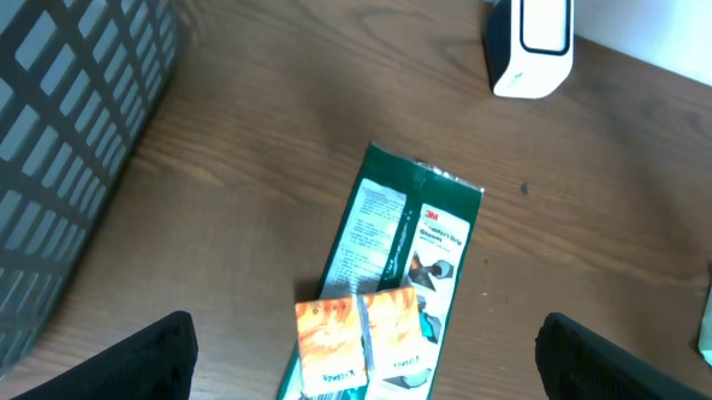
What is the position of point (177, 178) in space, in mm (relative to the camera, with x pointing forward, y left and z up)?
(379, 172, 21)

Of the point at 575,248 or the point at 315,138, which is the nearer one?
the point at 315,138

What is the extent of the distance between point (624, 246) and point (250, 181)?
462 millimetres

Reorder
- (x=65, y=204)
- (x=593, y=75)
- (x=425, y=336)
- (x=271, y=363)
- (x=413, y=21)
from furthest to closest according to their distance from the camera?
(x=593, y=75), (x=413, y=21), (x=425, y=336), (x=271, y=363), (x=65, y=204)

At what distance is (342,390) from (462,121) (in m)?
0.328

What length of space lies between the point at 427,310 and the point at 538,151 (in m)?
0.256

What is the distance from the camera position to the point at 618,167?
518 mm

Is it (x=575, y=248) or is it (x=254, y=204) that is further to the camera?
(x=575, y=248)

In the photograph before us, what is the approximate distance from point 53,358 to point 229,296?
140 millimetres

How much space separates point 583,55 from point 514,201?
27.8cm

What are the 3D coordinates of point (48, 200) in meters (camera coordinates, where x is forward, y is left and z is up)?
(0.246, 0.192, 0.000)

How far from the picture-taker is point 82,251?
0.341 meters

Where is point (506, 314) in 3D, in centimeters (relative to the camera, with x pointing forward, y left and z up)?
(42.1, -16.4, -12.4)

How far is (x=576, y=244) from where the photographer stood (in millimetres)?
467

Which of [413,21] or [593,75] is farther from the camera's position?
[593,75]

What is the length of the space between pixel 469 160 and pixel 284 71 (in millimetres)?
238

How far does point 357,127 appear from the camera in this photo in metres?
0.440

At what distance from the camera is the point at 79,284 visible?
33.6cm

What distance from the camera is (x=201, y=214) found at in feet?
1.230

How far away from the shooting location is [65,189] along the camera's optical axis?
26.4 centimetres

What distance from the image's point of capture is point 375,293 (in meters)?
0.353

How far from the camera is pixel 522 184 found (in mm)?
472

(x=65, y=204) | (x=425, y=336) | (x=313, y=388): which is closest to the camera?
(x=65, y=204)
